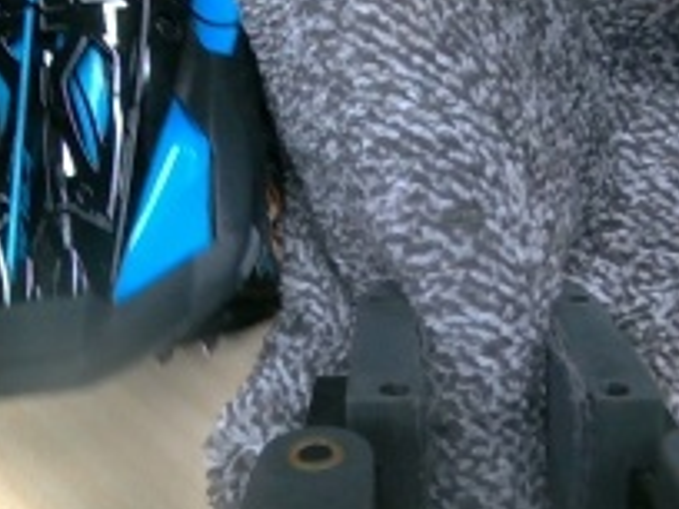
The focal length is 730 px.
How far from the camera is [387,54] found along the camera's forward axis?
82mm

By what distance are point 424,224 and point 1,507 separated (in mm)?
92

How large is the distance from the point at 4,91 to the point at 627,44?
0.093 m

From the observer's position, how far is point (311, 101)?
90mm

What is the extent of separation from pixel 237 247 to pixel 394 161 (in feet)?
0.107

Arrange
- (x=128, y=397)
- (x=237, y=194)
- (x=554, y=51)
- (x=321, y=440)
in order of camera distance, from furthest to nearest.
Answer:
(x=128, y=397), (x=237, y=194), (x=554, y=51), (x=321, y=440)

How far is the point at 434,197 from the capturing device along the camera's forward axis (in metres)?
0.079

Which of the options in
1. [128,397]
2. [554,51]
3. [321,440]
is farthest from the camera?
[128,397]

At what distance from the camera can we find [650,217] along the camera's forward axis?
8.9 centimetres

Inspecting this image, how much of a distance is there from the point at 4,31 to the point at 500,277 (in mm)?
91

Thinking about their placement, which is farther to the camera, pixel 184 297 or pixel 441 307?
pixel 184 297

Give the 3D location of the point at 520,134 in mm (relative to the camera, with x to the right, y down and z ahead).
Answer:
(21, -13, 81)

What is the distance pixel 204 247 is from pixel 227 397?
3.4cm

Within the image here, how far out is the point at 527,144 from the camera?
81mm

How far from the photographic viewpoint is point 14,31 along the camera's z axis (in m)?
0.121

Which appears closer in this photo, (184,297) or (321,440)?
(321,440)

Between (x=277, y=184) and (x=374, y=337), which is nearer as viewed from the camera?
(x=374, y=337)

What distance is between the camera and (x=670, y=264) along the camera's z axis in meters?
0.088

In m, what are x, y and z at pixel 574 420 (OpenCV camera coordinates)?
(0.023, 0.016, 0.068)

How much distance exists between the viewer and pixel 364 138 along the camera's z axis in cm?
8.3

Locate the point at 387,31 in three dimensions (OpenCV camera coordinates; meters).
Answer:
(0.006, -0.025, 0.082)

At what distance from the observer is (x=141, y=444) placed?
0.413 feet
